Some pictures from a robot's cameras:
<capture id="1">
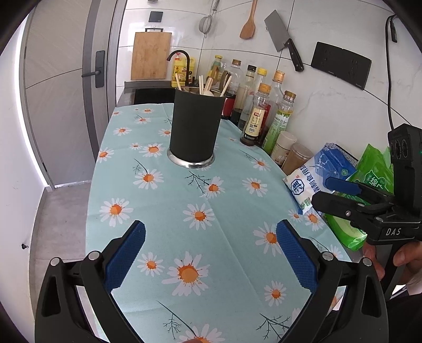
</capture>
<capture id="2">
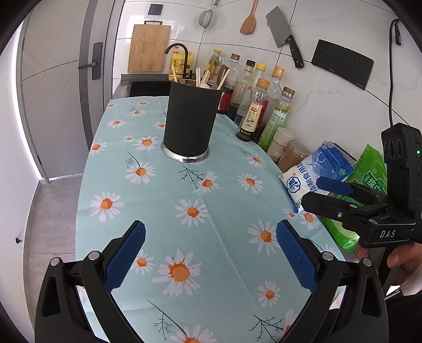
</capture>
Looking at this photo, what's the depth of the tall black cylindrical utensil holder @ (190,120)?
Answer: It's about 29.8 centimetres away.
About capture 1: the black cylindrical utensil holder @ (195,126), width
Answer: About 9.8 centimetres, judging by the image.
